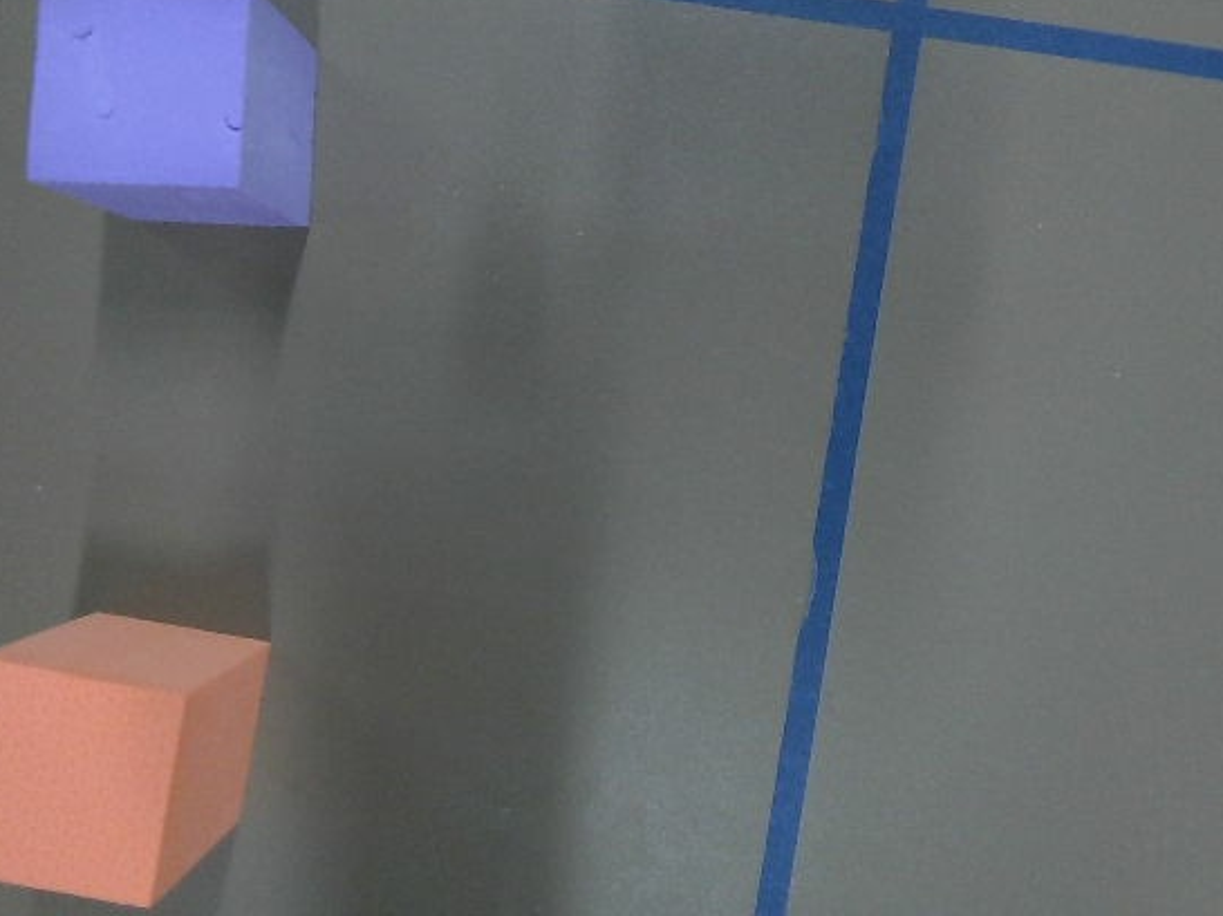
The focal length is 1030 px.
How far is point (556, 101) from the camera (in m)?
0.352
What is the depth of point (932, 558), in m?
0.345
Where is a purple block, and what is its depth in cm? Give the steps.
Location: (173, 86)
Edge pixels: (35, 93), (312, 106)
Size in pixels = √((312 − 35)² + (106 − 93)²) = 277 px
Actual size ≈ 8.1 cm
Distance = focal length × actual size / size in pixels = 1030 × 8.1 / 277 = 30.1 cm
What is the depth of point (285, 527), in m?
0.349
